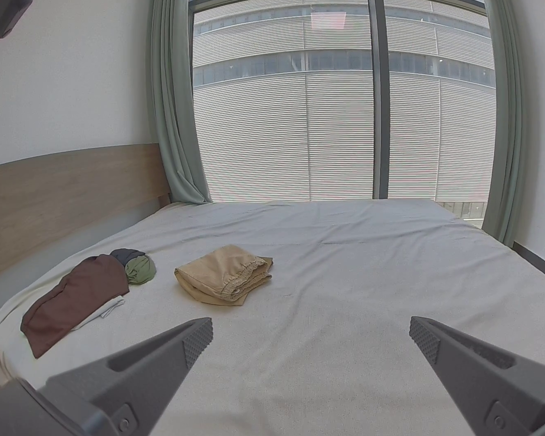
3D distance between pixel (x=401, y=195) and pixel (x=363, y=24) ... 52.2 inches
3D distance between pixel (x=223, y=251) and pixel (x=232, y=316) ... 11.1 inches
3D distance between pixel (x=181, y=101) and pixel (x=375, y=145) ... 55.8 inches
